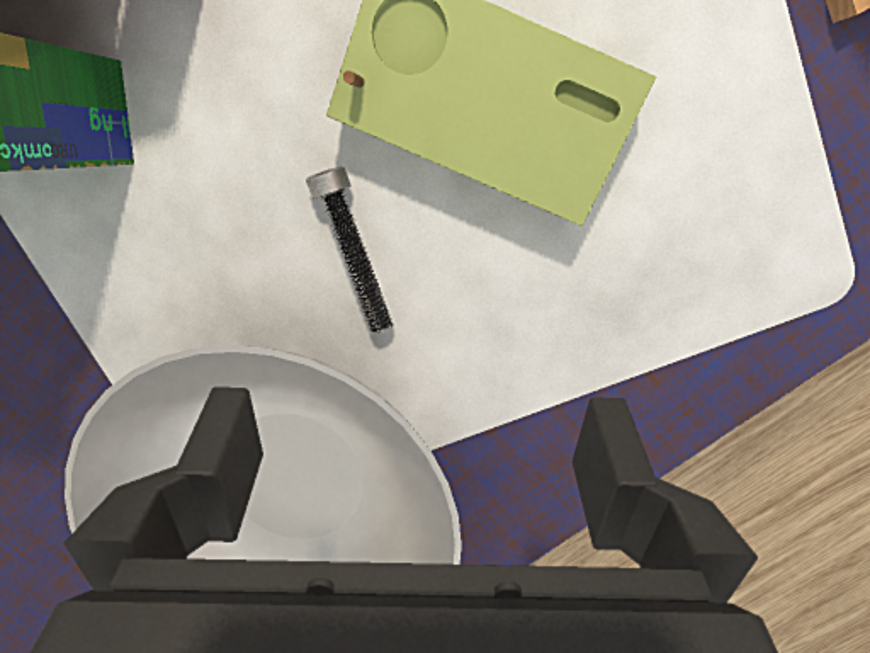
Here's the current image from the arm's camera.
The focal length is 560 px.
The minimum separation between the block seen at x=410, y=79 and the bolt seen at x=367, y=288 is 0.7 inches.
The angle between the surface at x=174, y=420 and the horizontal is 40 deg.
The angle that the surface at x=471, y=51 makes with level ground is 0 deg.
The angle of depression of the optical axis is 71 deg.
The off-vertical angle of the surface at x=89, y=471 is 22 deg.
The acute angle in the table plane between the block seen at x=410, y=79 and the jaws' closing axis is 20 deg.
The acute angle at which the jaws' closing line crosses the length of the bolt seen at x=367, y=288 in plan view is 70 deg.
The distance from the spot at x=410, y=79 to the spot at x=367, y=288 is 3.6 inches.
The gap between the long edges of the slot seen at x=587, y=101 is 0.3 inches.
